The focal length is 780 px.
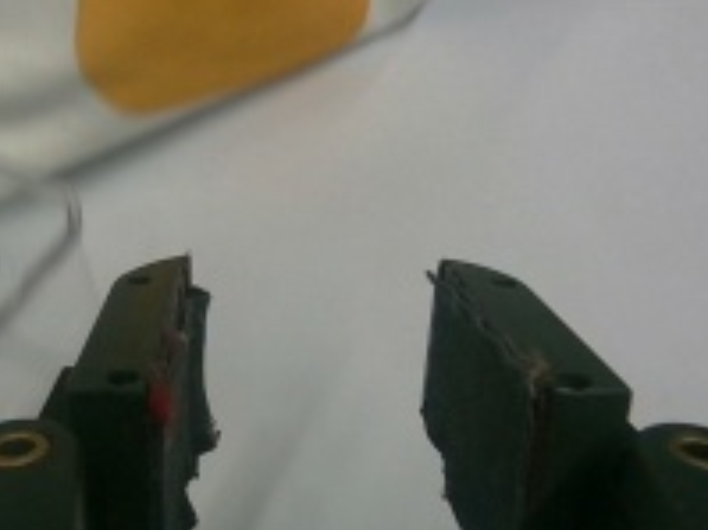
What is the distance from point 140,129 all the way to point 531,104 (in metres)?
0.129

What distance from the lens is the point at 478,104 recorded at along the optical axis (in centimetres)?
26.7

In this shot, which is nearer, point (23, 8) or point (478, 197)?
point (23, 8)

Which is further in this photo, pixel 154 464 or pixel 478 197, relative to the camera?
pixel 478 197

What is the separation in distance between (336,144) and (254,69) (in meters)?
0.035

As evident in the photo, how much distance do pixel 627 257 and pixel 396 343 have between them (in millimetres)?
73

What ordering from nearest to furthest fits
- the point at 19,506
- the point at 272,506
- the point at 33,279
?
1. the point at 19,506
2. the point at 272,506
3. the point at 33,279

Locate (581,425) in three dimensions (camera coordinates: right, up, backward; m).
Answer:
(0.022, -0.016, -0.079)

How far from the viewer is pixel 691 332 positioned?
0.719ft

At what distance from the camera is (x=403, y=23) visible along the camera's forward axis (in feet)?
0.950

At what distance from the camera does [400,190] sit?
0.243 metres

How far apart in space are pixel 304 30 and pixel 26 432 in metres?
0.198

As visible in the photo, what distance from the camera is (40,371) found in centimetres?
19.7

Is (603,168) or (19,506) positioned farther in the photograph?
(603,168)

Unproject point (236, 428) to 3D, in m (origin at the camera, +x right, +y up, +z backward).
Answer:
(-0.030, -0.042, -0.193)

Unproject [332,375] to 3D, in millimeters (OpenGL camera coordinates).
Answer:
(-6, -29, -204)

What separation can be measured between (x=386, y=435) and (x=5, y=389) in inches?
3.95

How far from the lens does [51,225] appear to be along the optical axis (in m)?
0.225

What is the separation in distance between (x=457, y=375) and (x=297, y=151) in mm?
162

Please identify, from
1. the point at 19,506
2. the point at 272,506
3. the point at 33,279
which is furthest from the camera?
the point at 33,279

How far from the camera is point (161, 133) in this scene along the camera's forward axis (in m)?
0.251

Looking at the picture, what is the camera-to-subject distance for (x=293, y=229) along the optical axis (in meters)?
0.231

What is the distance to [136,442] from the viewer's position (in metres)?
0.076
